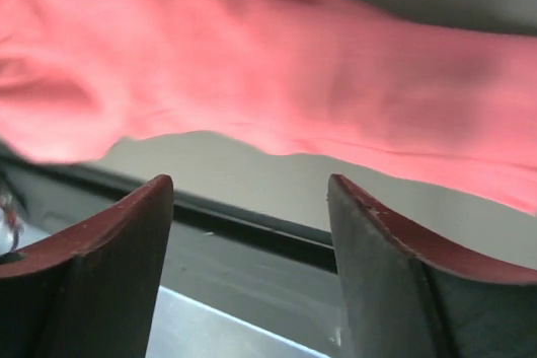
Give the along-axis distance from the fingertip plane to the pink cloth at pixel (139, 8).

47 mm

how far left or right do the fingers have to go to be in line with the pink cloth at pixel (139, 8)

left 40 mm

